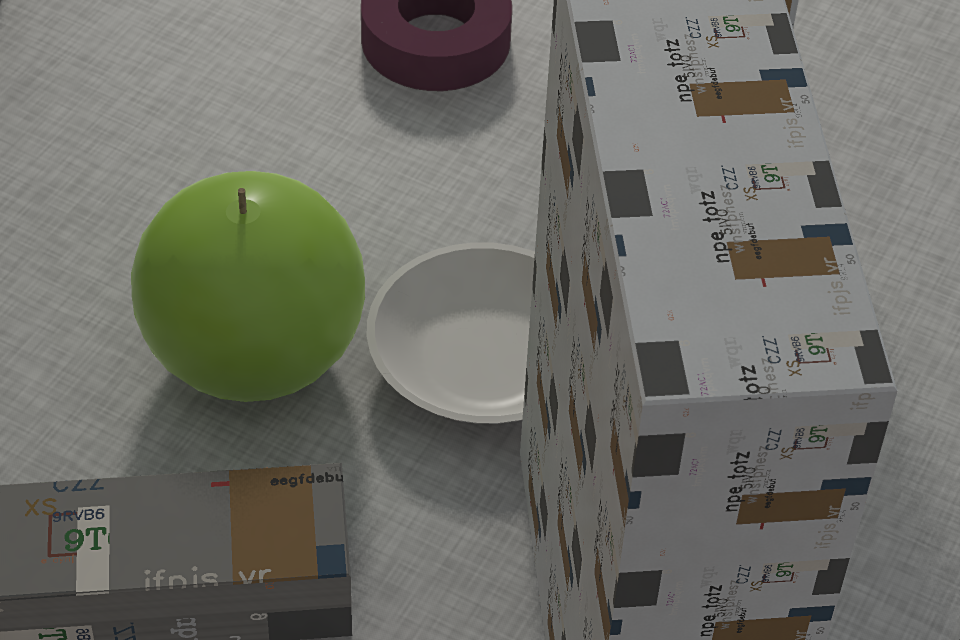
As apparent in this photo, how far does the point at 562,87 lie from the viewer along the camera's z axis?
0.588 m

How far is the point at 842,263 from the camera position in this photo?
50.9cm

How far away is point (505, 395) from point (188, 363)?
0.116 m

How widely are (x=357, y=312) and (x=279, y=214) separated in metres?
0.046

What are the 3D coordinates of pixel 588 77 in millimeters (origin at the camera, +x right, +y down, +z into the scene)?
(28, -62, 549)

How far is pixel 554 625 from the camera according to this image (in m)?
0.676

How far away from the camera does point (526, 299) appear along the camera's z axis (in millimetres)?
795

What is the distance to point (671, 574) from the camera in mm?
533

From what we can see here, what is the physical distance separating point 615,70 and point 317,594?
0.219 meters

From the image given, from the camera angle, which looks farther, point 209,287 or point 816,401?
point 209,287

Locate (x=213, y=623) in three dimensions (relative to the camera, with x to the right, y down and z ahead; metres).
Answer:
(-0.086, 0.098, 0.689)

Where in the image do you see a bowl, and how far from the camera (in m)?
(457, 331), 0.786 m

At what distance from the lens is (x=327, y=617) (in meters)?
0.693

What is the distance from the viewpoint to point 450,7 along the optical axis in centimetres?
90.2

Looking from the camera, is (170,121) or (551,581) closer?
(551,581)

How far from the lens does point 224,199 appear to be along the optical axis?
72.8cm

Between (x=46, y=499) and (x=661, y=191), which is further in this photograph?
(x=46, y=499)

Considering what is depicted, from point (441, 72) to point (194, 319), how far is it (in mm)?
199
